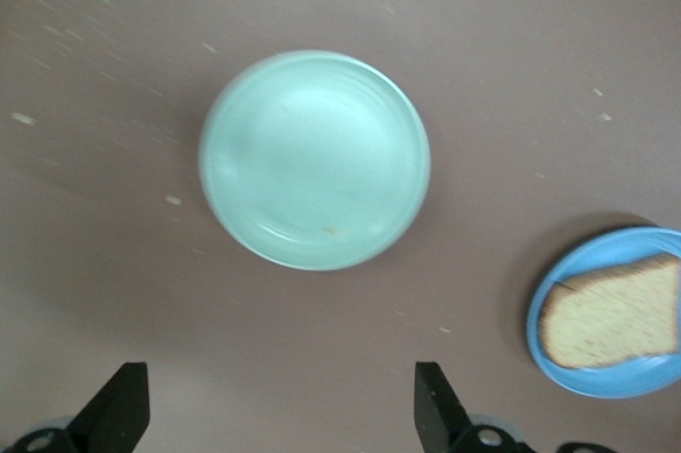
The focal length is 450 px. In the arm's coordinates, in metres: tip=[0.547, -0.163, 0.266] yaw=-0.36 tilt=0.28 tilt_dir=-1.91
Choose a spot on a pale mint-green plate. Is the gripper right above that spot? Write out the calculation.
Pale mint-green plate: at (314, 151)
Spot straight below the gripper: (298, 161)
Error right in the picture ≈ 0.015 m
Error up in the picture ≈ 0.009 m
Picture right, in the arm's axes = (cos(yaw), sin(yaw)) = (cos(-0.36), sin(-0.36)) = (0.936, -0.352)
Picture up, in the arm's axes = (-sin(yaw), cos(yaw)) = (0.352, 0.936)
Move = error right × picture right + error up × picture up = 0.015 × (0.936, -0.352) + 0.009 × (0.352, 0.936) = (0.017, 0.003) m
Target = tip + move = (0.547, -0.163) + (0.017, 0.003) = (0.564, -0.160) m
Length of the move = √(0.017² + 0.003²) = 0.017 m
Lined up (within 0.02 m)? 0.017 < 0.02, so yes
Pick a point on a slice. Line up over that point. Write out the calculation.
Slice: at (606, 317)
Spot straight below the gripper: (298, 161)
Error right in the picture ≈ 0.308 m
Error up in the picture ≈ -0.161 m
Picture right, in the arm's axes = (cos(yaw), sin(yaw)) = (cos(-0.36), sin(-0.36)) = (0.936, -0.352)
Picture up, in the arm's axes = (-sin(yaw), cos(yaw)) = (0.352, 0.936)
Move = error right × picture right + error up × picture up = 0.308 × (0.936, -0.352) + (-0.161) × (0.352, 0.936) = (0.232, -0.259) m
Target = tip + move = (0.547, -0.163) + (0.232, -0.259) = (0.779, -0.422) m
Length of the move = √(0.232² + (-0.259)²) = 0.348 m
Already lined up (within 0.02 m)? 0.348 ≥ 0.02, so no
